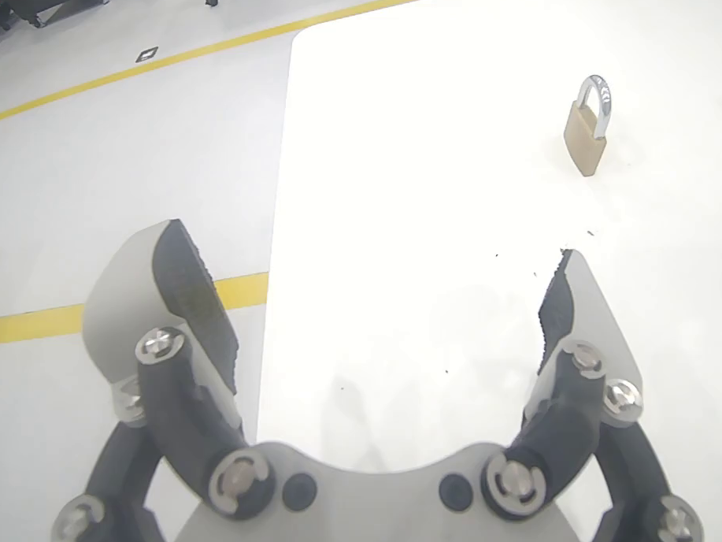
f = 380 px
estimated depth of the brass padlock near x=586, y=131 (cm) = 25.7
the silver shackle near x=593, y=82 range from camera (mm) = 242
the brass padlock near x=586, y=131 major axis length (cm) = 6.4
